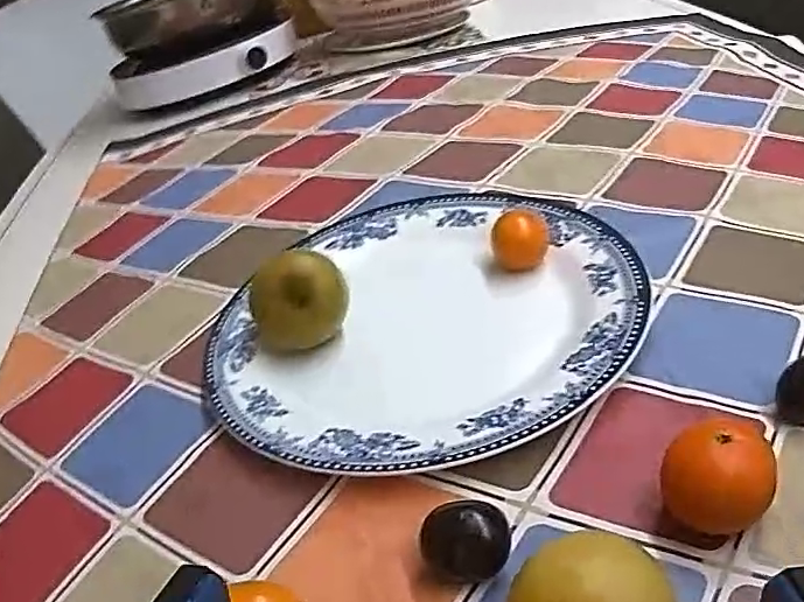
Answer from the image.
**Question:** Judging by the photo, is the blue-rimmed white plate at (454,357) more to the left or more to the right than the green-yellow fruit at (299,288)?
1: left
2: right
**Answer:** 2

**Question:** Looking at the gripper camera image, is the green-yellow fruit at (299,288) narrower than 10 centimeters?
1: No
2: Yes
**Answer:** 2

